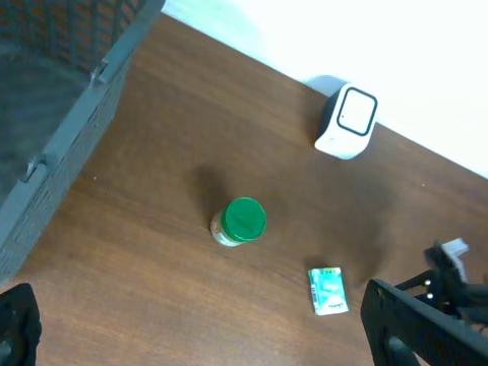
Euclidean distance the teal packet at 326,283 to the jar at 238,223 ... 21.9 cm
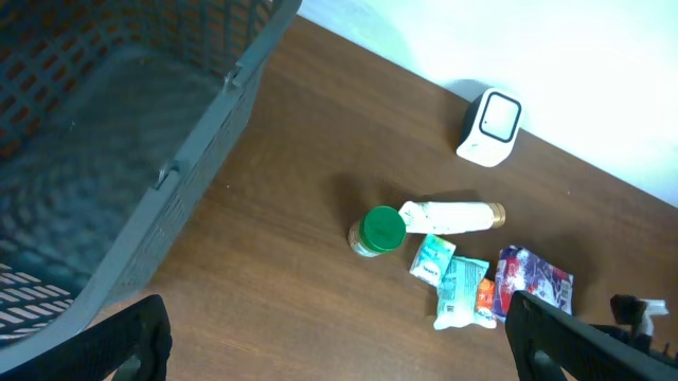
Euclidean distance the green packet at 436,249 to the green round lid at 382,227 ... 13.2 cm
